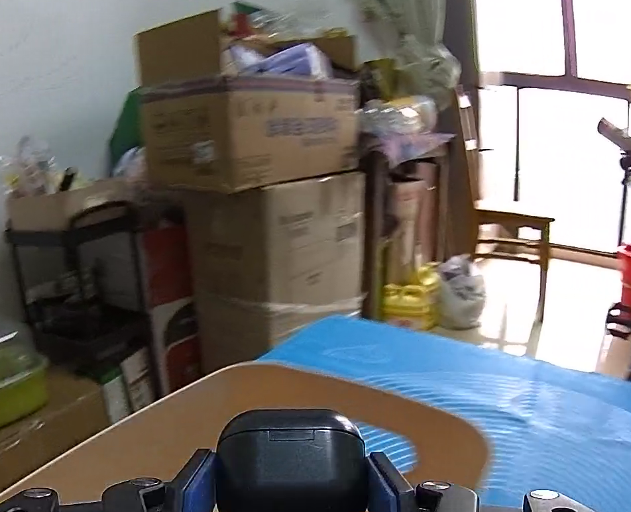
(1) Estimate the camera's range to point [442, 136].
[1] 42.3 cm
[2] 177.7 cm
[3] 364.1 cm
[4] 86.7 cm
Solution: [2]
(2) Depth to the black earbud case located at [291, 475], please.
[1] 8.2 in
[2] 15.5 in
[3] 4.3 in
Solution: [3]
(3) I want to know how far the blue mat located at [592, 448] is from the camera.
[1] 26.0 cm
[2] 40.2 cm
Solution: [2]
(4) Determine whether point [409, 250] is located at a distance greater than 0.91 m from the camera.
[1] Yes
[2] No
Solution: [1]
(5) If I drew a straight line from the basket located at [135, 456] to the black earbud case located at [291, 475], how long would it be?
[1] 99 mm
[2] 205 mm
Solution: [2]
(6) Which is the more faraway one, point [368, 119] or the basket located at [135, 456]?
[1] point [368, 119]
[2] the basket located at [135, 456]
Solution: [1]
